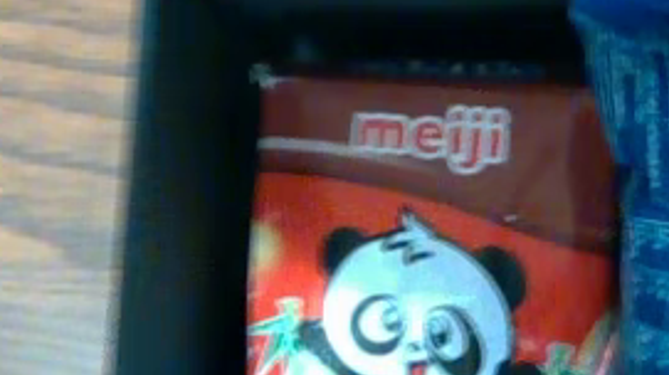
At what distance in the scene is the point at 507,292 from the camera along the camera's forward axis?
0.12 metres

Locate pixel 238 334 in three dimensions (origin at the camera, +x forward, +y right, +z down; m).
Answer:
(0.144, -0.017, 0.025)

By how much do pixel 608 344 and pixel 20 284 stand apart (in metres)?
0.14

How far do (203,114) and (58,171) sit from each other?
0.09 metres

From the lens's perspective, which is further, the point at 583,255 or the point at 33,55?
the point at 33,55

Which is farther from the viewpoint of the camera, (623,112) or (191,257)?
(191,257)

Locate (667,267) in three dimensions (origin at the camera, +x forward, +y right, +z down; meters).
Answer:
(0.103, 0.042, 0.010)

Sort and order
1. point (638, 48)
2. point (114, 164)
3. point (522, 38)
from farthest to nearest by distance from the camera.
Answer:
1. point (114, 164)
2. point (522, 38)
3. point (638, 48)

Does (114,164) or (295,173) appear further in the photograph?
(114,164)

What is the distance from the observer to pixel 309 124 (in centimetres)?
12.5

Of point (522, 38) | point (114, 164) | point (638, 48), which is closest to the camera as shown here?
point (638, 48)

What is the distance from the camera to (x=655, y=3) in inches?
3.97

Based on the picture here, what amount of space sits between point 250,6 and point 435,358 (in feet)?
0.20

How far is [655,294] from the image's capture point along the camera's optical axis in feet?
0.34

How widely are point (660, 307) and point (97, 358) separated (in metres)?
0.14

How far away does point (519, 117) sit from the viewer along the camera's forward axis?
4.57 inches

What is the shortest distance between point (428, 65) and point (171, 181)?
1.69 inches

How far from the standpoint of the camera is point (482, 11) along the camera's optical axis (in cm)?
11.8

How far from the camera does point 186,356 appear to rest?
130mm

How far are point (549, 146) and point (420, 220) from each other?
0.070ft

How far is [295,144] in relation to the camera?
0.414 ft

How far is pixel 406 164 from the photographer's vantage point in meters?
0.12

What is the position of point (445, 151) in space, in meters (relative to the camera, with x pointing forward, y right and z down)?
(0.118, 0.016, -0.005)
